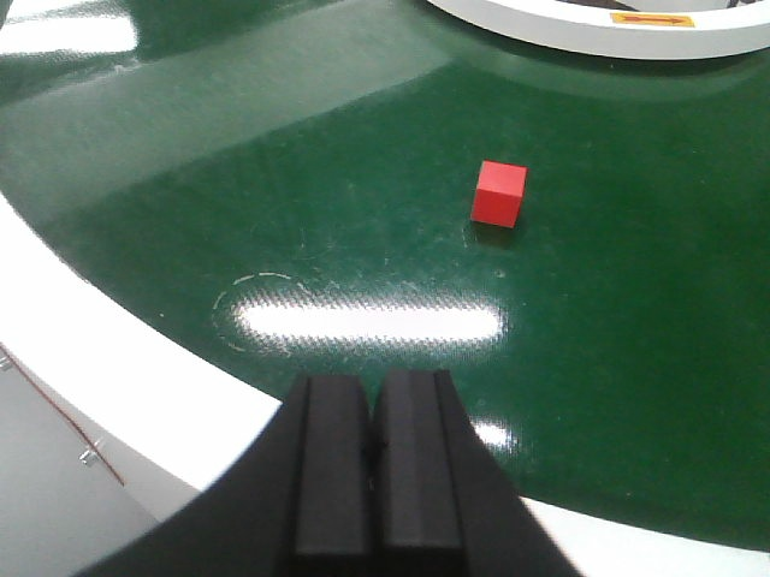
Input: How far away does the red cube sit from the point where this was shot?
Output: About 17.7 in.
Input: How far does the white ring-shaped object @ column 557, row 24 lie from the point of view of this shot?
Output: About 24.2 in.
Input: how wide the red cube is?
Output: About 1.4 in.
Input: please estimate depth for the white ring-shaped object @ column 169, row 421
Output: About 12.6 in.
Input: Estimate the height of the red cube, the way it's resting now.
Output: About 1.3 in.
